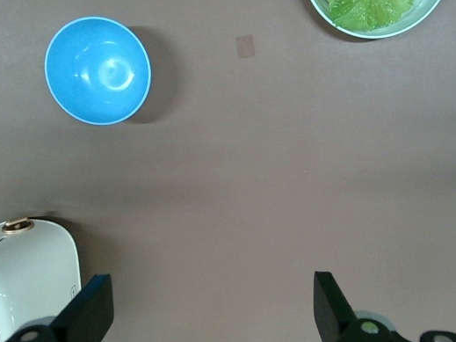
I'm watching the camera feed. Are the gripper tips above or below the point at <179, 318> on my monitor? above
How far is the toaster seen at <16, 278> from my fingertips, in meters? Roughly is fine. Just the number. 0.36
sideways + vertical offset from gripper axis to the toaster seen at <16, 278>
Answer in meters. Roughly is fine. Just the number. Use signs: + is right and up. [-0.25, -0.11]
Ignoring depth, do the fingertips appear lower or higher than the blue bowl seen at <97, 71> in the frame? lower
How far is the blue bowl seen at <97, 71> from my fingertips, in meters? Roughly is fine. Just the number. 0.39
